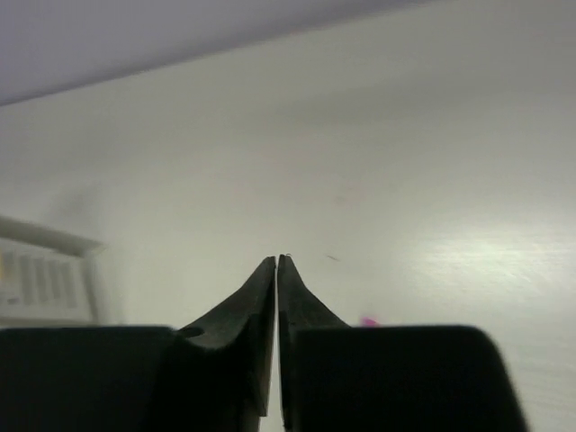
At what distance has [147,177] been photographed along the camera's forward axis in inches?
15.85

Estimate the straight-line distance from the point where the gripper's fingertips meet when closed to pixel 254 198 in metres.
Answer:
0.20

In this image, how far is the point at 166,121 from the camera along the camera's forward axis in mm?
418

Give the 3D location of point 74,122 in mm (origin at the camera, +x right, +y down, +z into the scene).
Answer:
(-302, -134, 493)

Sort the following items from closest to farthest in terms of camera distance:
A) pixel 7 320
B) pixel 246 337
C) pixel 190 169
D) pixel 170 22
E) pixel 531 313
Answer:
1. pixel 246 337
2. pixel 531 313
3. pixel 7 320
4. pixel 190 169
5. pixel 170 22

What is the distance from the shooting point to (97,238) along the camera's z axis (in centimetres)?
40.4

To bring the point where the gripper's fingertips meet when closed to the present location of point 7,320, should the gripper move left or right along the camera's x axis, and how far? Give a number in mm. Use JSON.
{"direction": "left", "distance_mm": 207}

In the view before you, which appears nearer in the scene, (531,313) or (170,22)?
(531,313)

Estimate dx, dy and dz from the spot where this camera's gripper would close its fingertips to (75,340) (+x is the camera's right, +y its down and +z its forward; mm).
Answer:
(-15, -8, -116)

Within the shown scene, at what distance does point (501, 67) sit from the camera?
0.944 ft

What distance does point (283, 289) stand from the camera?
0.343ft

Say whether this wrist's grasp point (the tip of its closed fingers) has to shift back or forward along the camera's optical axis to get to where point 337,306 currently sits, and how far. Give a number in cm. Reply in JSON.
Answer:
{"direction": "forward", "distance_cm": 13.0}

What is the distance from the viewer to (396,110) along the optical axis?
0.31m

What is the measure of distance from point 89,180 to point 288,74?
0.912ft

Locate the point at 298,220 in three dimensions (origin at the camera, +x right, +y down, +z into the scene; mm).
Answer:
(8, 1, 314)

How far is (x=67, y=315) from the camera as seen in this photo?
31.2cm

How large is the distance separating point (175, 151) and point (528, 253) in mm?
346

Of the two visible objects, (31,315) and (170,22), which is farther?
(170,22)

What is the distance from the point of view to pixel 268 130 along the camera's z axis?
35.7 centimetres

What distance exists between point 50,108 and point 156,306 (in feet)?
1.26

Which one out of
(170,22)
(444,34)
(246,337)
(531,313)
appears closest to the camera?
(246,337)

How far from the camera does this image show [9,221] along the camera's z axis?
0.31 meters

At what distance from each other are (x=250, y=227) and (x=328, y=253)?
8.0 cm

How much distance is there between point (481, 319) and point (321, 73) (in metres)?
0.26

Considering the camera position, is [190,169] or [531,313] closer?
[531,313]

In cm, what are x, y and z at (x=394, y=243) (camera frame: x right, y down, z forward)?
(8.1, 1.9, 27.6)

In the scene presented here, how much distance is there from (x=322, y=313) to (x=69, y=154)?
505 mm
